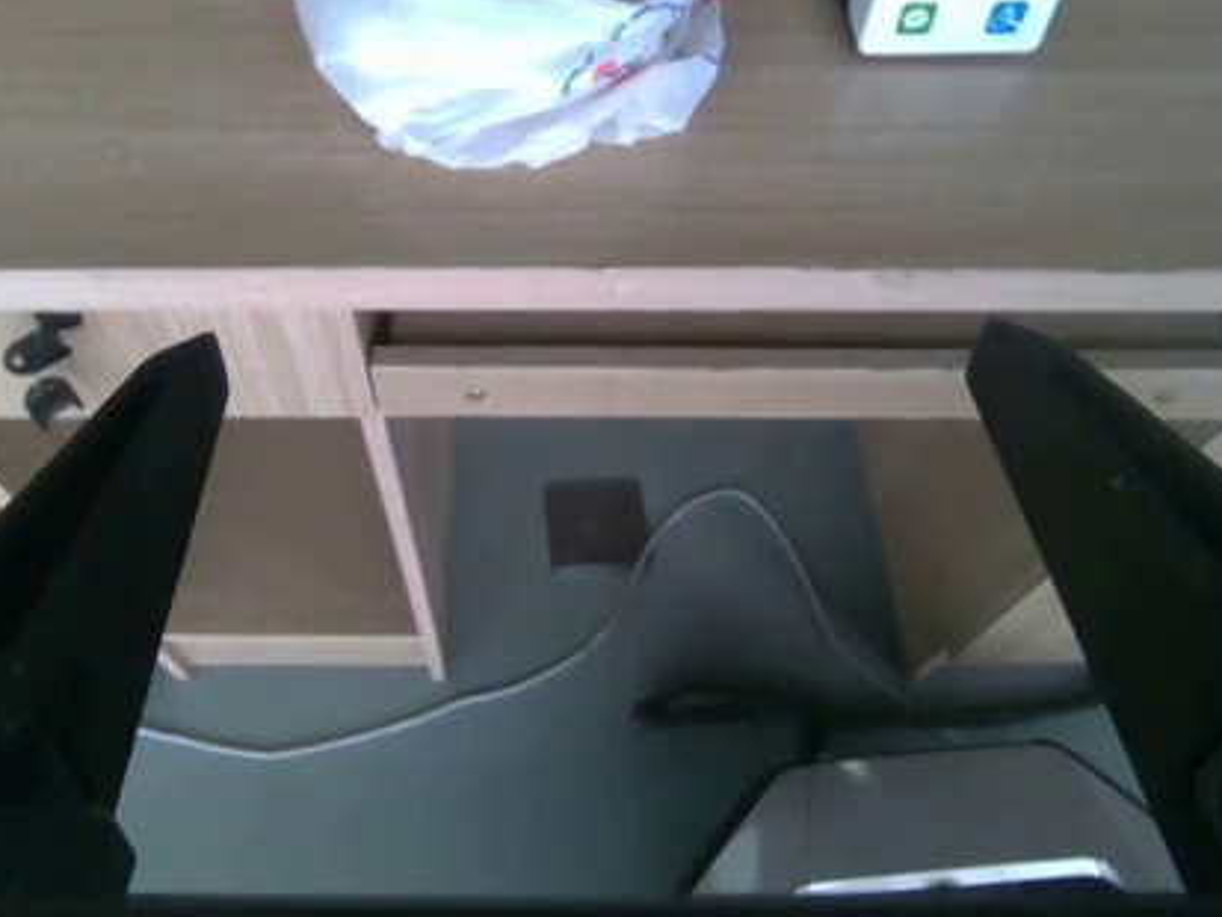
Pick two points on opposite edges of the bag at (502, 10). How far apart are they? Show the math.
True span ≈ 19.7 cm
Endpoints: (297, 10), (717, 10)
Apparent span = 717 - 297 = 420 px
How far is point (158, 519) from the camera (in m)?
0.111
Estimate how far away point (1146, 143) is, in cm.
46.8
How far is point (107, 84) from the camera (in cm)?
48.6
